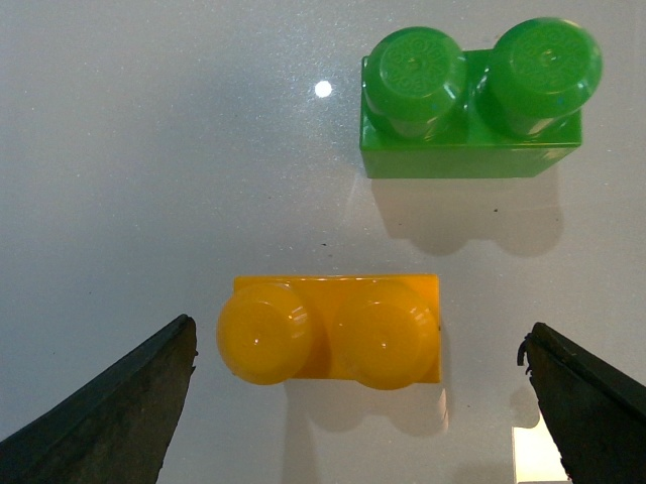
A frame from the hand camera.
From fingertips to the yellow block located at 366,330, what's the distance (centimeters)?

0.3 centimeters

